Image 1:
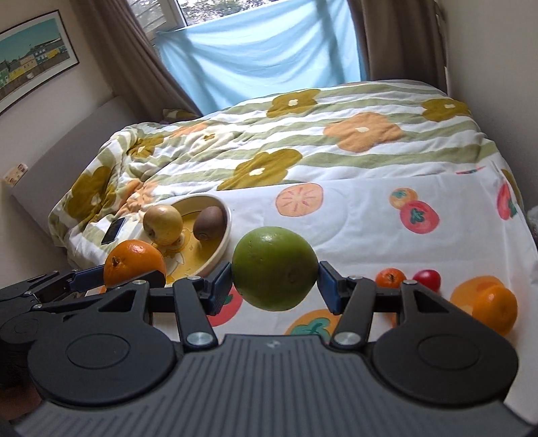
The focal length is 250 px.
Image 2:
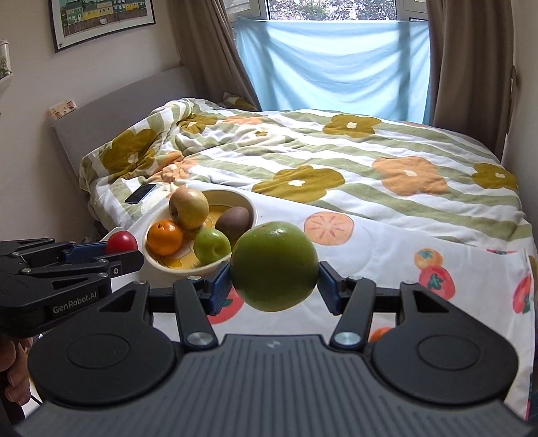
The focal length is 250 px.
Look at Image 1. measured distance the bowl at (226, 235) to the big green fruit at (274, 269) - 24 cm
